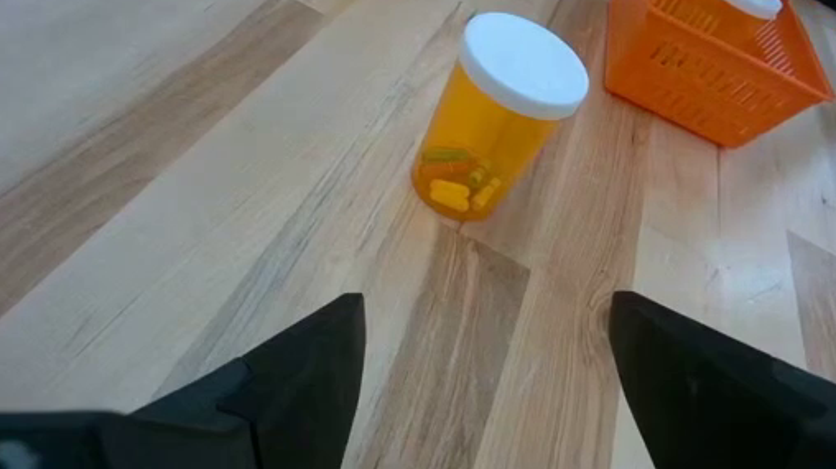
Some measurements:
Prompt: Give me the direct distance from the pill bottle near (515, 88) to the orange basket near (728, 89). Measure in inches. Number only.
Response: 7.0

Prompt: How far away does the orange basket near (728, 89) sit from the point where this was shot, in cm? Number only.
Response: 28.1

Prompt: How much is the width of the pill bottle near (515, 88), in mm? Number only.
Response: 39

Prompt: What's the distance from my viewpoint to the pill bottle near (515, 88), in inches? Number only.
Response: 6.3

